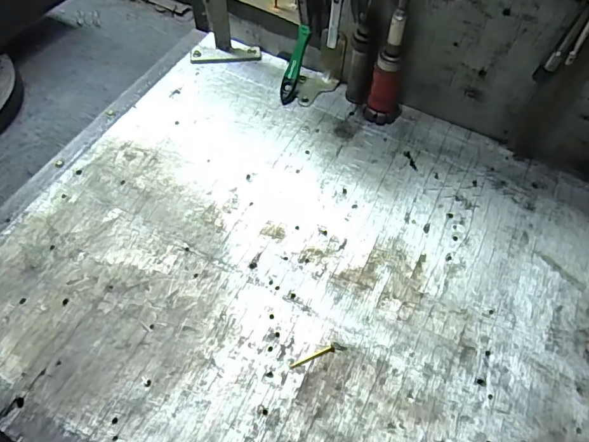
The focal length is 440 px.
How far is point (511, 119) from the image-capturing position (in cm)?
57.3

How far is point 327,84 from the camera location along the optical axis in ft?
2.134

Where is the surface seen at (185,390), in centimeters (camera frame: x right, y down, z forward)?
(-10.5, 16.4, 42.4)

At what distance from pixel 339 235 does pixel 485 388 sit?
0.219 m

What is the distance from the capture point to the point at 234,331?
1.498 feet

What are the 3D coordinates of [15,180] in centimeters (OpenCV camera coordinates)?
(-37.5, -5.4, 58.9)

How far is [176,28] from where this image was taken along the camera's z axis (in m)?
0.761

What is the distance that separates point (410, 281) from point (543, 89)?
0.906 ft

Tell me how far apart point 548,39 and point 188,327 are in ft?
1.616

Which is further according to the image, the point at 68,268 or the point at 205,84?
the point at 205,84

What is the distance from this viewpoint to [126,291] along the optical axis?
47.2cm

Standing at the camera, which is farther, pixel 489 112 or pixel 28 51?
pixel 28 51

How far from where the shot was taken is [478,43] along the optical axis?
51.5cm

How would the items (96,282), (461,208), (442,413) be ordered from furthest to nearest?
(461,208) > (96,282) > (442,413)

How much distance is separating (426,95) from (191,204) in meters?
0.353

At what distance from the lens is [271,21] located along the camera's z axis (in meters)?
0.654

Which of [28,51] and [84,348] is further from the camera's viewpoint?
[28,51]

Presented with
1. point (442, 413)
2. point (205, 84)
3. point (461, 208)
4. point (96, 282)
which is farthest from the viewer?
point (205, 84)

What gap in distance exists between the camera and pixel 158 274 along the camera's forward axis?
0.486 m

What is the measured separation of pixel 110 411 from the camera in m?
0.412

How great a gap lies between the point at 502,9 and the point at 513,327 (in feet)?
1.121

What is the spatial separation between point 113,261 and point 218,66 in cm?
33.8

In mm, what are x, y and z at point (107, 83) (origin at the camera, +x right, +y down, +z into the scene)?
(-295, -217, 693)
